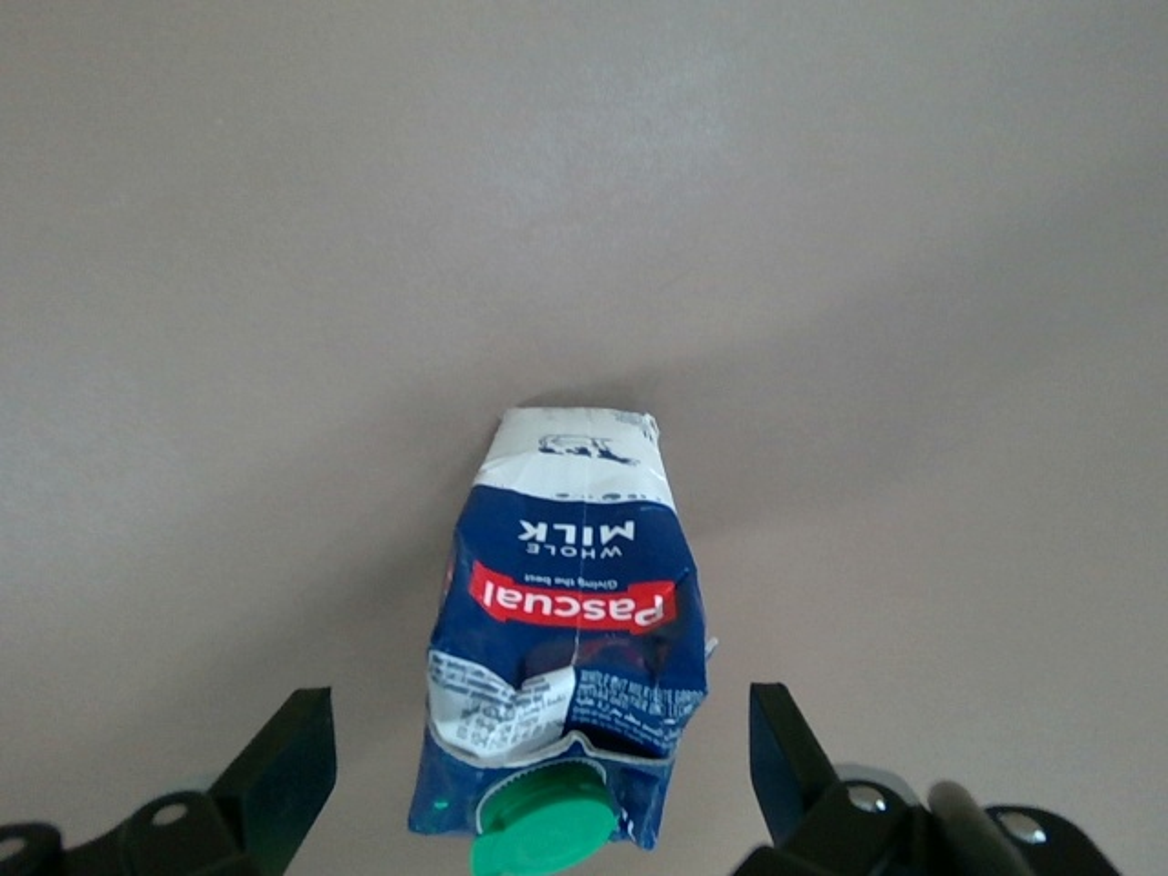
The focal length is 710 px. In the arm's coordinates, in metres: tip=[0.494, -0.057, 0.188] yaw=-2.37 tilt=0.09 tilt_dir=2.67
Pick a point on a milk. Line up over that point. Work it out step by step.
Milk: at (566, 639)
Spot straight below the gripper: (541, 697)
Error right in the image ≈ 0.006 m
Error up in the image ≈ 0.011 m
Image right, in the arm's axes = (cos(yaw), sin(yaw)) = (cos(-2.37), sin(-2.37)) = (-0.717, -0.697)
Image up, in the arm's axes = (-sin(yaw), cos(yaw)) = (0.697, -0.717)
Move = error right × image right + error up × image up = 0.006 × (-0.717, -0.697) + 0.011 × (0.697, -0.717) = (0.003, -0.012) m
Goal = tip + move = (0.494, -0.057) + (0.003, -0.012) = (0.497, -0.069) m
Distance to move = √(0.003² + (-0.012)²) = 0.012 m
Lined up to begin with (within 0.02 m)? 0.012 < 0.02, so yes
